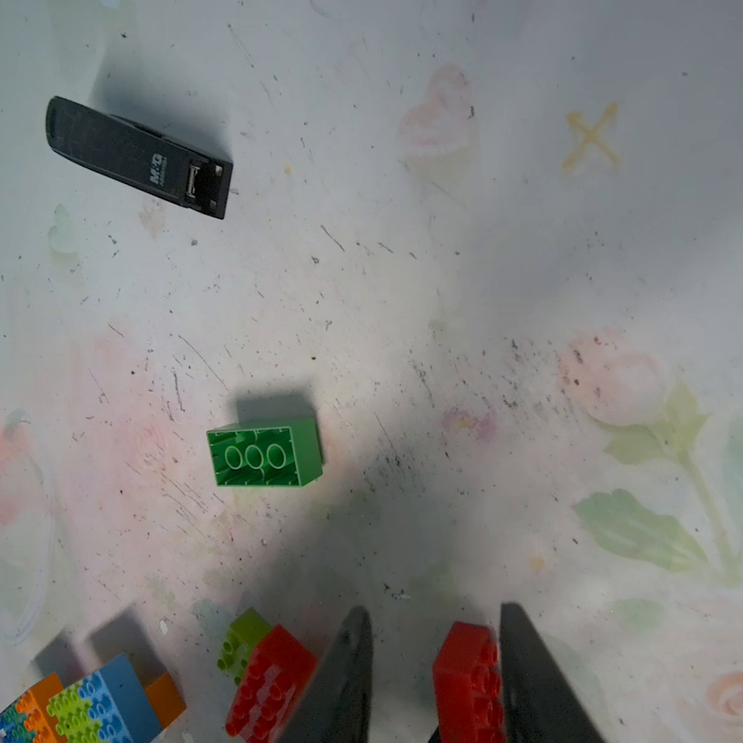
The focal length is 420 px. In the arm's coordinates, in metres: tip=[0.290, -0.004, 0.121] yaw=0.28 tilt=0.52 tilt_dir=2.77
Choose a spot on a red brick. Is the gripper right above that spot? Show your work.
Red brick: pixel (465, 682)
Where the gripper would land: (530, 463)
Gap right in the picture ≈ -0.020 m
Gap up in the picture ≈ -0.091 m
Picture right, in the arm's axes = (cos(yaw), sin(yaw)) = (cos(0.28), sin(0.28)) = (0.961, 0.276)
Picture up, in the arm's axes = (-sin(yaw), cos(yaw)) = (-0.276, 0.961)
Move = gap right · picture right + gap up · picture up = -0.020 · (0.961, 0.276) + (-0.091) · (-0.276, 0.961) = (0.006, -0.093) m
Target = tip + move = (0.290, -0.004) + (0.006, -0.093) = (0.296, -0.097) m
Distance to move = √(0.006² + (-0.093)²) = 0.093 m
Lined up (within 0.02 m)? 0.093 ≥ 0.02, so no
